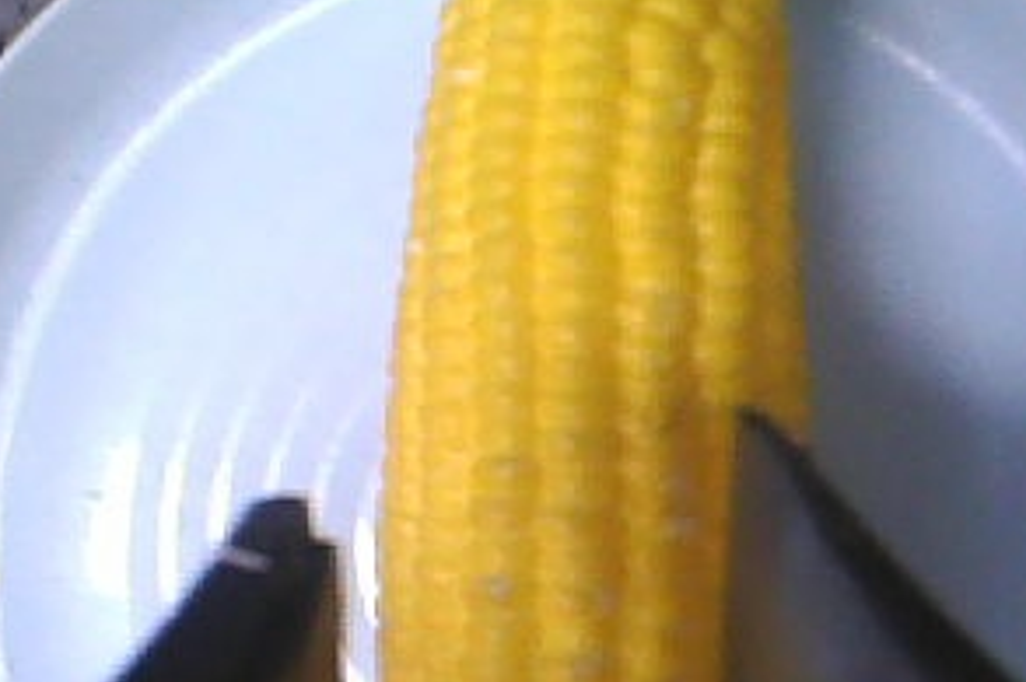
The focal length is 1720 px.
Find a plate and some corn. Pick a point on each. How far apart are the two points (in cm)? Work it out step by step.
Plate: at (124, 313), depth ~ 23.4 cm
Corn: at (600, 278), depth ~ 17.6 cm
Difference in the image plane ~ 6.2 cm
Depth difference = 23.4 - 17.6 = 5.8 cm
Straight-line distance = sqrt(difference in the image plane**2 + depth difference**2) = sqrt(6.2**2 + 5.8**2) = 8.5 cm
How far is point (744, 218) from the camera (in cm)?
17.8
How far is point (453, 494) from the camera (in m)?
0.18
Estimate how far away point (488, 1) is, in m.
0.19
